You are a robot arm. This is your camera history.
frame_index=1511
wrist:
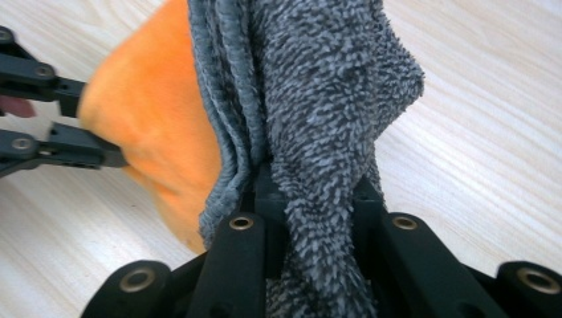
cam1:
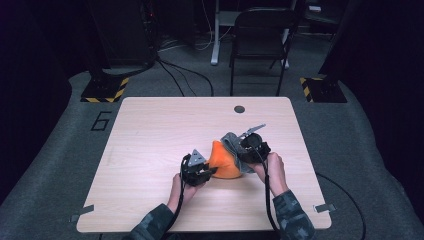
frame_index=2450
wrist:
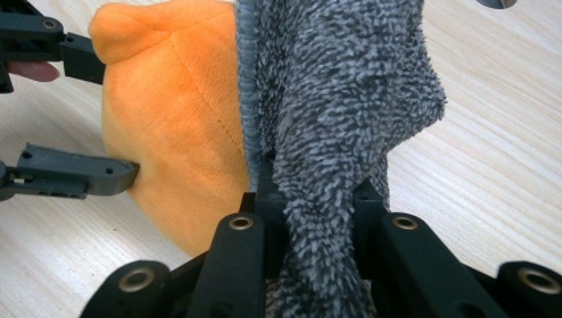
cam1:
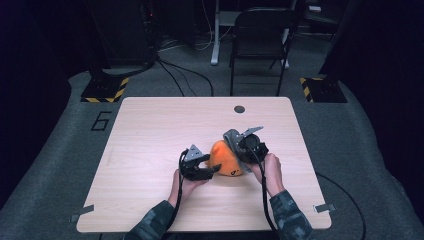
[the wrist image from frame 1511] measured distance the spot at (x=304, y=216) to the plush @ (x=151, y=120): 89 mm
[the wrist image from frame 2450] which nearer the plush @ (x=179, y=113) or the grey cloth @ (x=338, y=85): the grey cloth
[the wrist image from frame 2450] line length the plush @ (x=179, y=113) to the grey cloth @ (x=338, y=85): 72 mm
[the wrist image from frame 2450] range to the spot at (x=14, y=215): 186 mm
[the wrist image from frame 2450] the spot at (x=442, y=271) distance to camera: 56 mm
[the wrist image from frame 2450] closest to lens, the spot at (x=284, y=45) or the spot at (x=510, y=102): the spot at (x=284, y=45)
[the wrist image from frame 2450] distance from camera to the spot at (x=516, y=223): 206 mm
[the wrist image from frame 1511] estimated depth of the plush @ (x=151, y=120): 128 mm
